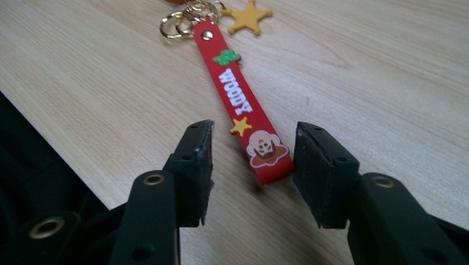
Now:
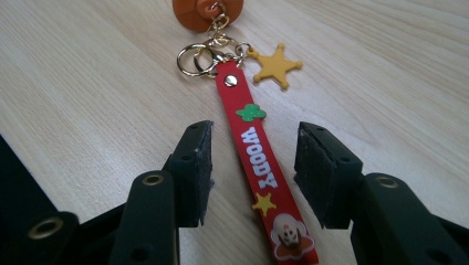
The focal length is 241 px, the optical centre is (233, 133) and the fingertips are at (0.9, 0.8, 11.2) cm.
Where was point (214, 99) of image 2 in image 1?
[195, 55]
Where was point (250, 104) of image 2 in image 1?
[225, 50]
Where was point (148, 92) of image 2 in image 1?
[138, 60]
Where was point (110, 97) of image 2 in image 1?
[106, 70]
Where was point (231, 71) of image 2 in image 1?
[207, 27]
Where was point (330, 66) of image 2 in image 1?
[299, 9]
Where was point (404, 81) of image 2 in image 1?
[373, 7]
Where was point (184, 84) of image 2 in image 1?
[168, 48]
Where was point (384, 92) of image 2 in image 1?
[353, 20]
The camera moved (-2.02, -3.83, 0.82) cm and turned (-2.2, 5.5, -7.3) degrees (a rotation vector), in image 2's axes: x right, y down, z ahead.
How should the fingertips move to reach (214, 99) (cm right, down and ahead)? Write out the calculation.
In image 1: (195, 55)
Lens distortion: small
With the camera's turn undone = (195, 55) rotated by (2.2, -5.5, 7.3) degrees = (181, 37)
Parallax in y = 37 − 99 = -62 px
Pixels from centre = 37 − 133 = -96 px
Depth = (focal length × move down − pixels from centre × move ahead) / parallax = (241 × (-3.83) − (-96) × 0.82) / (-62) = (-923.03 − (-78.72)) / (-62) = -844.31 / (-62) = 13.6 cm
Right of the camera = (x − centre x) × depth / focal length = (214 − 233) × 13.6 / 241 = -1.1 cm
Down from the camera = (y − centre y) × depth / focal length = (99 − 133) × 13.6 / 241 = -1.9 cm
Offset = (right, down, depth) − fingertips = (-1.1, -1.9, 13.6) − (0.9, 0.8, 11.2) = (-2.0, -2.7, 2.4) cm
Is that point where the fingertips would close? no
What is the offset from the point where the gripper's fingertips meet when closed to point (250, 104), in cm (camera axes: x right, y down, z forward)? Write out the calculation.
In image 1: (225, 50)
Lens distortion: small
With the camera's turn undone = (225, 50) rotated by (2.2, -5.5, 7.3) degrees = (213, 37)
Parallax in y = 37 − 104 = -67 px
Pixels from centre = 37 − 133 = -96 px
Depth = (focal length × move down − pixels from centre × move ahead) / parallax = (241 × (-3.83) − (-96) × 0.82) / (-67) = (-923.03 − (-78.72)) / (-67) = -844.31 / (-67) = 12.6 cm
Right of the camera = (x − centre x) × depth / focal length = (250 − 233) × 12.6 / 241 = 0.9 cm
Down from the camera = (y − centre y) × depth / focal length = (104 − 133) × 12.6 / 241 = -1.5 cm
Offset = (right, down, depth) − fingertips = (0.9, -1.5, 12.6) − (0.9, 0.8, 11.2) = (0.0, -2.3, 1.4) cm
Is that point where the fingertips would close? no
